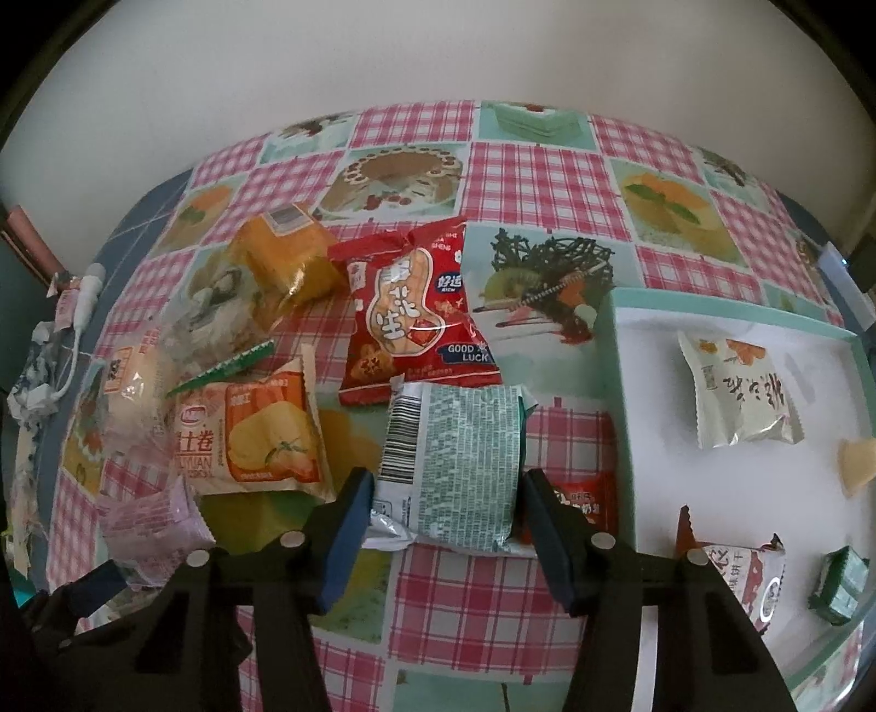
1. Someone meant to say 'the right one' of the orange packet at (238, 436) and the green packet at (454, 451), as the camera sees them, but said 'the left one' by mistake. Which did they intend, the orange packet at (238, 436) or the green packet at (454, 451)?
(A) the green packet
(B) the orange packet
(A)
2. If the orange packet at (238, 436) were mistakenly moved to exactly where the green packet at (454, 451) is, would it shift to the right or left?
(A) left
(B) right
(B)
